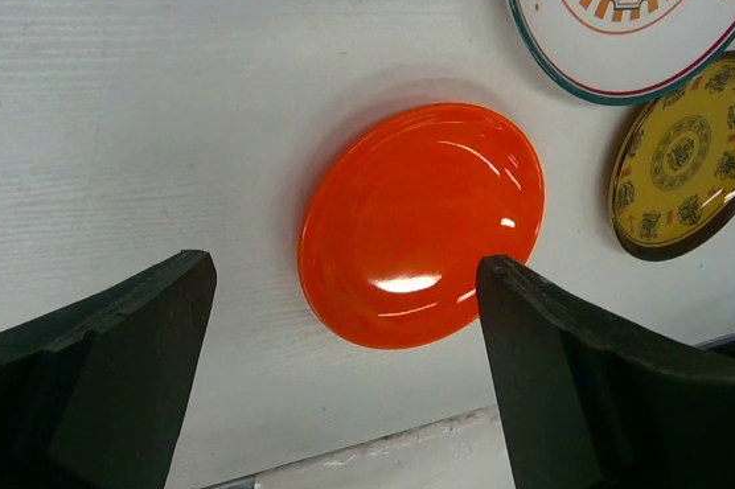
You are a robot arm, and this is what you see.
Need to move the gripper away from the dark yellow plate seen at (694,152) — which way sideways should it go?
left
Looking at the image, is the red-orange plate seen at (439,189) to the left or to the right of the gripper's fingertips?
right
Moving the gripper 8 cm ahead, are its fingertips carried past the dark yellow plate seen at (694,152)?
no
